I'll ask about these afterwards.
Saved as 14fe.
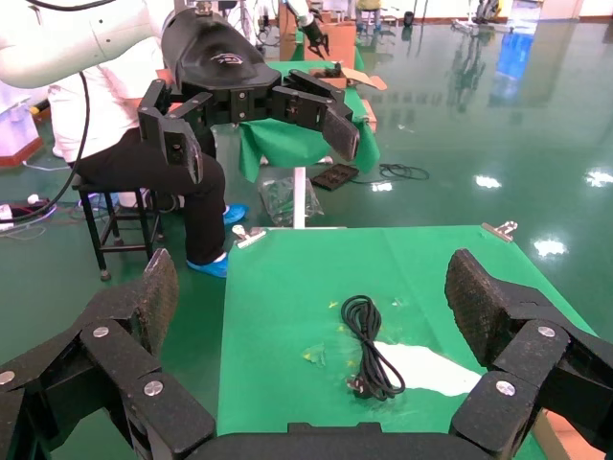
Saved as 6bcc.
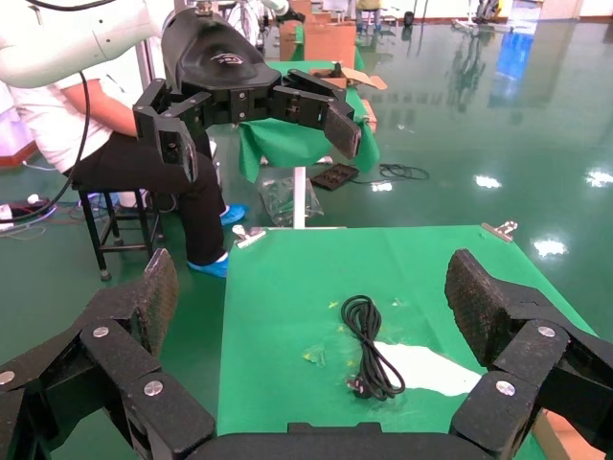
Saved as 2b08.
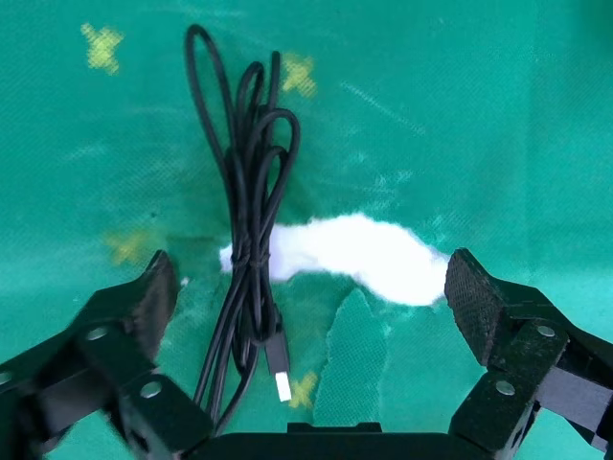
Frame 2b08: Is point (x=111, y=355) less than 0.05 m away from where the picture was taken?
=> No.
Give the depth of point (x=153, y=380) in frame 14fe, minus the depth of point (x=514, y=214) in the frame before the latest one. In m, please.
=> -1.72
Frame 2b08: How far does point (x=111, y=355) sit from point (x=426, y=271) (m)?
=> 0.13
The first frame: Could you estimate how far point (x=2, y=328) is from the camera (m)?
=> 1.29
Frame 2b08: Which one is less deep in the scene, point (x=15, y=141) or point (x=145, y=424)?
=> point (x=145, y=424)
